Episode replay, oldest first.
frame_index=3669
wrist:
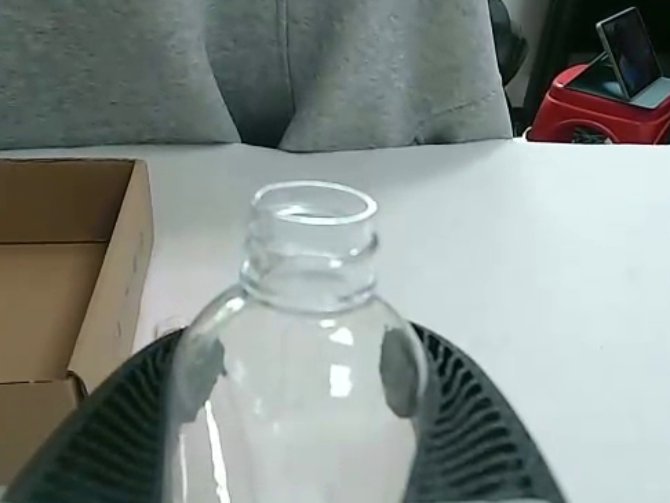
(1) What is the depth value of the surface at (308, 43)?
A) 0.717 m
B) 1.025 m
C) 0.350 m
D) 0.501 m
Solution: D
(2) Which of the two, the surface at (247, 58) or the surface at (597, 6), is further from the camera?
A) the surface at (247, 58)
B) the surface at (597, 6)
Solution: B
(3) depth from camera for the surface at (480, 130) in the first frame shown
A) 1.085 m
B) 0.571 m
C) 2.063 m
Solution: B
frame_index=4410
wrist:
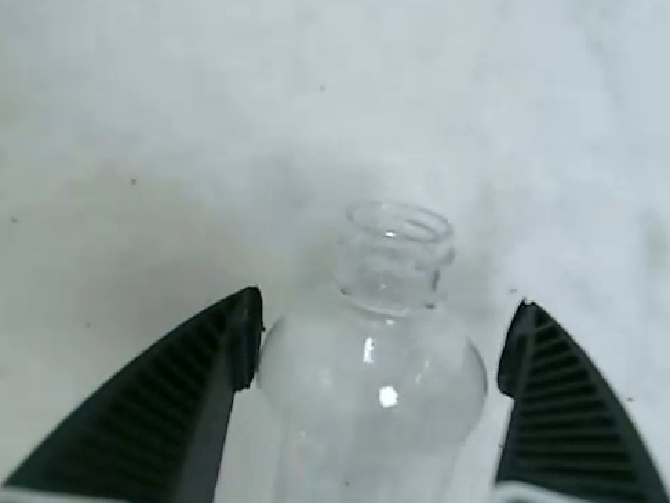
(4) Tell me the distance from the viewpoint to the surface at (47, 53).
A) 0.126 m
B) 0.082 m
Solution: A
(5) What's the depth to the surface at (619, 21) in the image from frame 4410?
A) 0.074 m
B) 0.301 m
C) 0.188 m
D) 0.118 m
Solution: D
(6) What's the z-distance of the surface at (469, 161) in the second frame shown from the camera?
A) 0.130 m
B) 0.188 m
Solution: A
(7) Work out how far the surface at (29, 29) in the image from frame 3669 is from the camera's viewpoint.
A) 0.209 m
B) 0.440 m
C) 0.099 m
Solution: B
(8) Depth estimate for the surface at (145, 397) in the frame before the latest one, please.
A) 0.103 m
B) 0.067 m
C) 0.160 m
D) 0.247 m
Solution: A
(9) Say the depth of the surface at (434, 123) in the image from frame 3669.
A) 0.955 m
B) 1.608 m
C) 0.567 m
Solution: C
